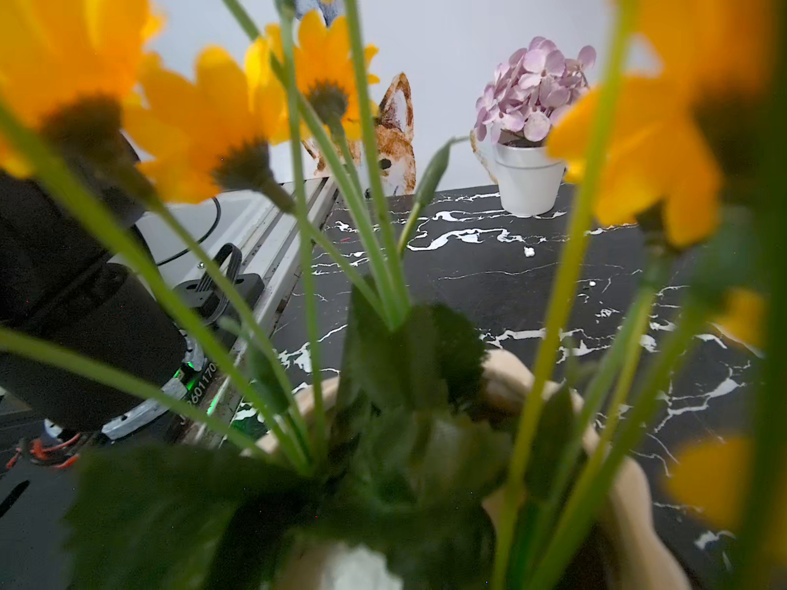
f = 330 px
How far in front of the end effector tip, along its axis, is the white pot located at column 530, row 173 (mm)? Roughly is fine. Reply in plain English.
In the pointing direction, the distance still to close between the jaws and the white pot located at column 530, row 173 is 230 millimetres.
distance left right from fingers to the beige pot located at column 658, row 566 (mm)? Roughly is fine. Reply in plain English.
The side-to-side move that centers the gripper on the beige pot located at column 658, row 566 is 42 millimetres to the right.
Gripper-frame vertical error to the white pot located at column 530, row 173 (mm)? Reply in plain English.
The up/down offset of the white pot located at column 530, row 173 from the tool axis, in the end effector's frame, is 52 millimetres up.
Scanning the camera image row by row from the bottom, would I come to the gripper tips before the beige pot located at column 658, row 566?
No.
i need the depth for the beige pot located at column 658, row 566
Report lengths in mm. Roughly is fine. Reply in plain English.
In camera coordinates, the beige pot located at column 658, row 566 has a depth of 64 millimetres.
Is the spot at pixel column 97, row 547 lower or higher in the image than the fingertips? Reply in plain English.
In the image, the spot at pixel column 97, row 547 appears lower than the fingertips.
